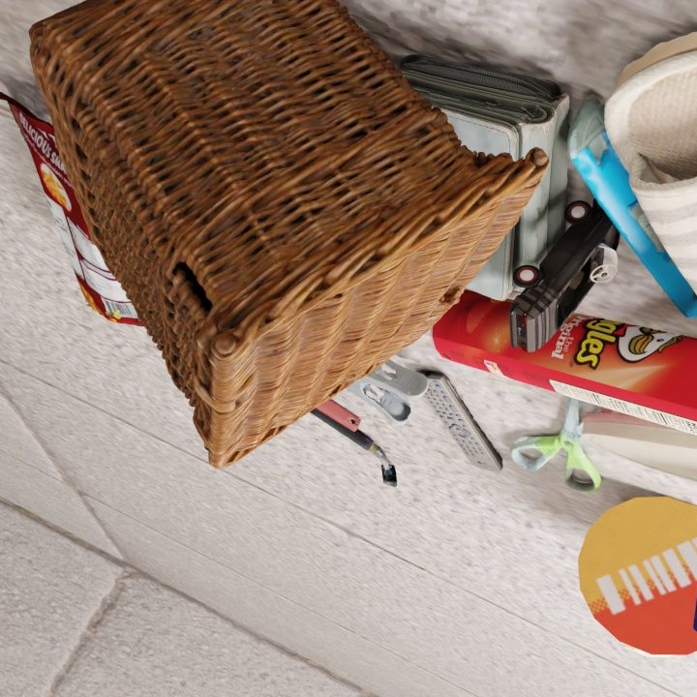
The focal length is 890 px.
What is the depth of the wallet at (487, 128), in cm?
48.3
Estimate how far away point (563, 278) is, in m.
0.451
